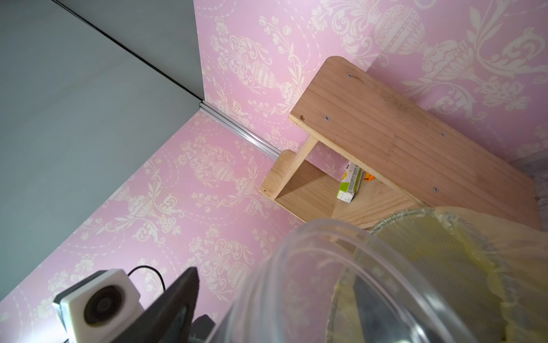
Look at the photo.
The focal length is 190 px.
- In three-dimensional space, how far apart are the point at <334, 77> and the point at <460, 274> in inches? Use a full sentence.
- The real-world distance between the point at <334, 77> and the point at <460, 274> is approximately 14.2 inches.
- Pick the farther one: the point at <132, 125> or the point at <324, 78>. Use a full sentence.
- As for the point at <132, 125> and the point at <324, 78>, the farther away is the point at <132, 125>.
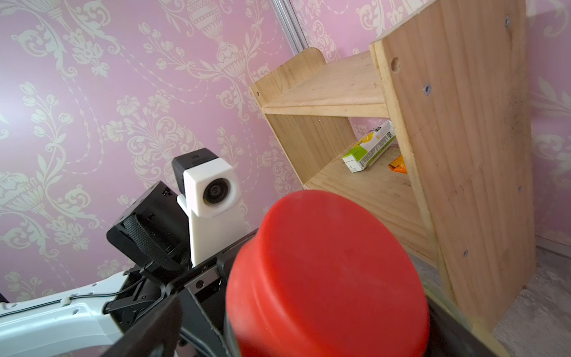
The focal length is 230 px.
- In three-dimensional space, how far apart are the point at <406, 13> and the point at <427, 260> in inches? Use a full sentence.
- The real-world distance between the point at <406, 13> and the point at <427, 260> is approximately 16.0 inches.
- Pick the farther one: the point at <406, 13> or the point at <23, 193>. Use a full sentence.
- As for the point at <406, 13> and the point at <23, 193>, the farther away is the point at <23, 193>.
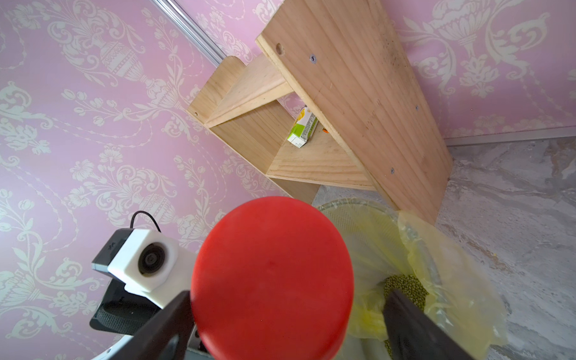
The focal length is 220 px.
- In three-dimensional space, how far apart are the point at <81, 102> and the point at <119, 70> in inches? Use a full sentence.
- The real-world distance between the point at <81, 102> and the point at <119, 70> is approximately 4.8 inches.
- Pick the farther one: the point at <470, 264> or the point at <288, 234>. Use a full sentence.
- As for the point at <470, 264> and the point at <288, 234>, the farther away is the point at <470, 264>.
